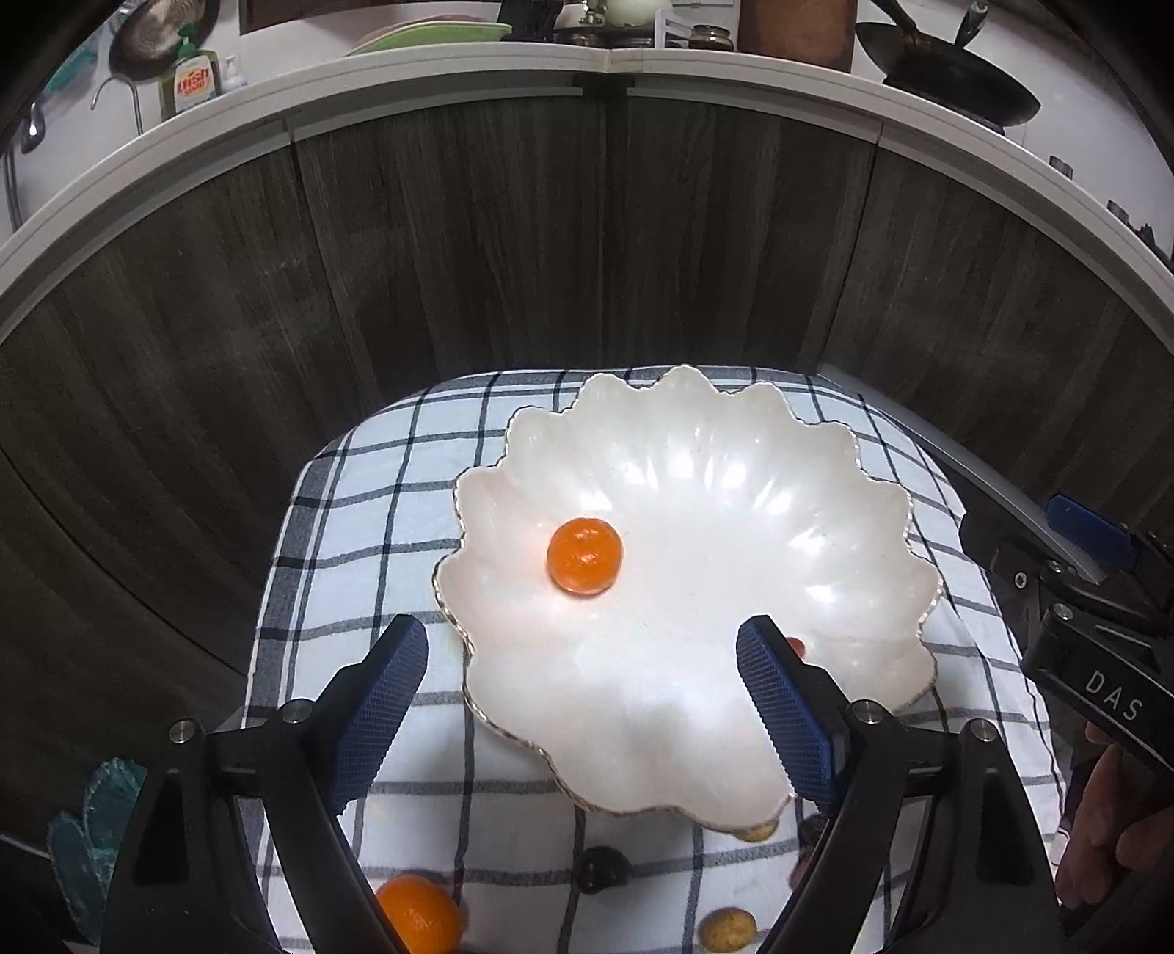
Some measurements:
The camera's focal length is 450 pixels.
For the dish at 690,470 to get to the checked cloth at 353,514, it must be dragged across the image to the left.
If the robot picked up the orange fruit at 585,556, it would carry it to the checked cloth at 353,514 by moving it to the left in the frame.
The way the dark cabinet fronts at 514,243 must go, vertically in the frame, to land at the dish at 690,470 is down.
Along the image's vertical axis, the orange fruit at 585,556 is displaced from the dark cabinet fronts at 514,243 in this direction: down.
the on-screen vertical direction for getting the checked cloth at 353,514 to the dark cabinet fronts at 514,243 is up
